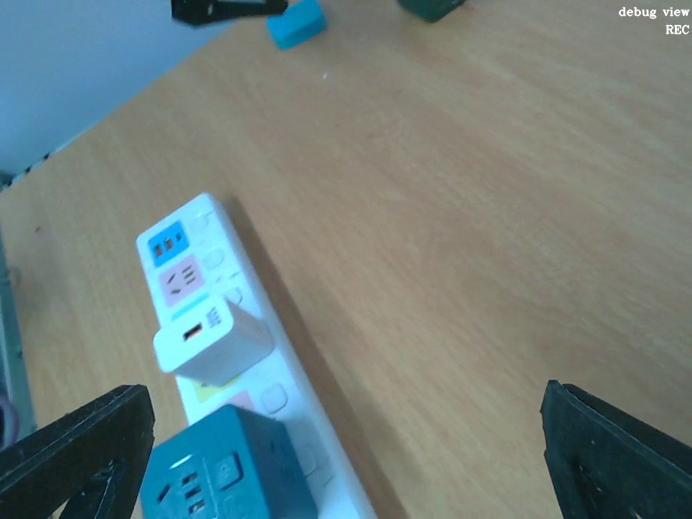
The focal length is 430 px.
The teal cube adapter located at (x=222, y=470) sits 19.1 centimetres from the camera.
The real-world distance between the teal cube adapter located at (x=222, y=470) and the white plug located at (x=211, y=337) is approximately 7.2 centimetres.
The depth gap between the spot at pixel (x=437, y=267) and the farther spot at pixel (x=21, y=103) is 24.2 centimetres.
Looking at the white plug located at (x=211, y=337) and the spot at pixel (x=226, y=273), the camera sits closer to the white plug located at (x=211, y=337).
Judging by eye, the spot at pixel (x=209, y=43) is 54.7 centimetres from the camera.
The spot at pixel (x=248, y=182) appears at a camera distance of 40.5 centimetres.
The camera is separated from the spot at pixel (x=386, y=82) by 41.3 centimetres.
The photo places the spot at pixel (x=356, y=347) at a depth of 29.6 centimetres.
